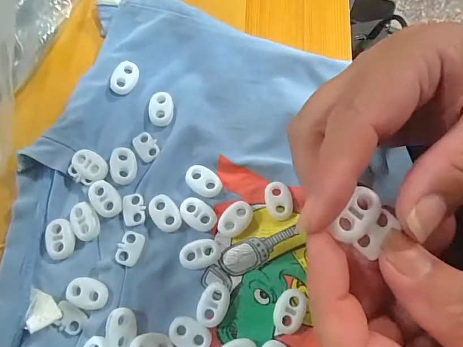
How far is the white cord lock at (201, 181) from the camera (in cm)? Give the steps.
Endpoints: (187, 170), (219, 191)
True size ≈ 2.3 cm
Size in pixels = √((219 − 187)² + (191 − 170)²) = 38 px
Focal length ≈ 350 px
Depth = focal length × true size / size in pixels = 350 × 2.3 / 38 = 21.2 cm
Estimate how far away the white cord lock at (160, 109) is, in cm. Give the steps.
Endpoints: (160, 91), (160, 126)
True size ≈ 2.2 cm
Size in pixels = 126 − 91 = 35 px
Depth = focal length × true size / size in pixels = 350 × 2.2 / 35 = 22.0 cm
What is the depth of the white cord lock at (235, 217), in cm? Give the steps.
Endpoints: (221, 234), (250, 205)
True size ≈ 2.3 cm
Size in pixels = √((250 − 221)² + (234 − 205)²) = 41 px
Depth = focal length × true size / size in pixels = 350 × 2.3 / 41 = 19.6 cm
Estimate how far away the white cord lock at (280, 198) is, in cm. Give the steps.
Endpoints: (278, 181), (278, 220)
True size ≈ 2.2 cm
Size in pixels = 220 − 181 = 39 px
Depth = focal length × true size / size in pixels = 350 × 2.2 / 39 = 19.7 cm
